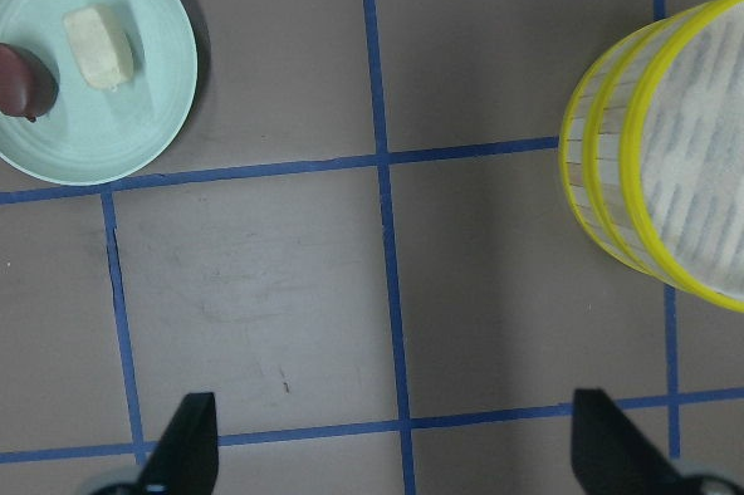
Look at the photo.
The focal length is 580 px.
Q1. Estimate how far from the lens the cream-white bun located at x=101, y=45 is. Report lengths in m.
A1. ~0.450 metres

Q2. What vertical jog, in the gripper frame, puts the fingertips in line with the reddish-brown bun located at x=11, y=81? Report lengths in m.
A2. up by 0.116 metres

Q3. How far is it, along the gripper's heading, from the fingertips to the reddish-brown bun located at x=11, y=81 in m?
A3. ~0.311 metres

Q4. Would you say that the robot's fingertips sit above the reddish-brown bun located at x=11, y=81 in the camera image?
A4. no

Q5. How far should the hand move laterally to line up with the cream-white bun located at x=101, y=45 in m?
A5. left by 0.202 metres

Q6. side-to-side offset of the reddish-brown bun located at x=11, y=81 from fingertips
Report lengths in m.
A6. left by 0.276 metres

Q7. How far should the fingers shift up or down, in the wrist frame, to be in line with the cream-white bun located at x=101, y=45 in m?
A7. up by 0.142 metres

